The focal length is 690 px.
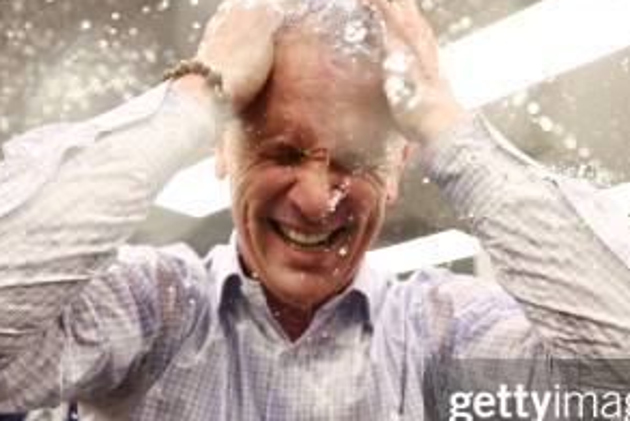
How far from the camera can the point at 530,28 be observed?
1235mm

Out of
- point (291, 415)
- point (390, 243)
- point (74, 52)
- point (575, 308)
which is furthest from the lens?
point (74, 52)

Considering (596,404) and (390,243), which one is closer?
(596,404)

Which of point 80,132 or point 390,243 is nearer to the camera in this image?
point 80,132

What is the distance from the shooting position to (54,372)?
1.42 feet

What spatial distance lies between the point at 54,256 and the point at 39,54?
1.14 meters

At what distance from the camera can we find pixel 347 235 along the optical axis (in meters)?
0.55

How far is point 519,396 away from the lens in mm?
493

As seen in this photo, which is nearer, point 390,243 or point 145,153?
point 145,153

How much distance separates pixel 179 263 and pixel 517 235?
25 cm

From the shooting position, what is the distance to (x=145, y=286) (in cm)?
49

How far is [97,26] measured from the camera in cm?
122

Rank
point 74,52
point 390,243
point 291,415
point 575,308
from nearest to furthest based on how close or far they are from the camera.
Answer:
point 575,308
point 291,415
point 390,243
point 74,52

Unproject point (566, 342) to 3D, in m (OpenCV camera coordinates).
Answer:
(0.15, 0.08, 0.42)

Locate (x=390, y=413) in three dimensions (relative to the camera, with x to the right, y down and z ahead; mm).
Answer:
(57, 154, 512)

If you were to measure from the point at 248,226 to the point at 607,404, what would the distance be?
0.29 metres

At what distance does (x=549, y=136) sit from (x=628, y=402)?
2.38 feet

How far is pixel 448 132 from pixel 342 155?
3.9 inches

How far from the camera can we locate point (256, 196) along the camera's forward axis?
1.79 feet

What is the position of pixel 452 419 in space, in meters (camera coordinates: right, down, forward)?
(0.11, 0.17, 0.53)

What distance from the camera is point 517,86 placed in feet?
4.06

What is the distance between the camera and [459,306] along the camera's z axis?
56 cm
